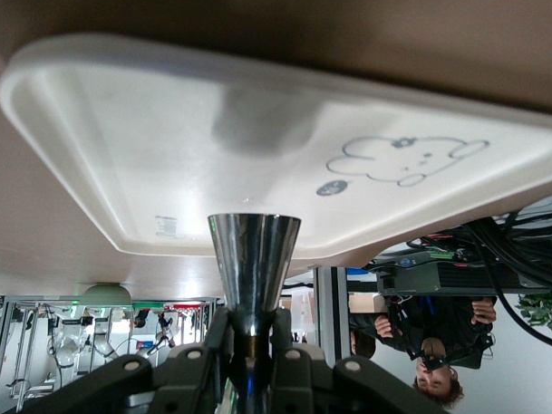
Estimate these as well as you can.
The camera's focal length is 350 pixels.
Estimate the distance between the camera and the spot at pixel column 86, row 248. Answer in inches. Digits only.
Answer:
16.4
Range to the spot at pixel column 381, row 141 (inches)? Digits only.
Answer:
6.1
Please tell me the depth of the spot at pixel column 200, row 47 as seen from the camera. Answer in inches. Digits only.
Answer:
4.0
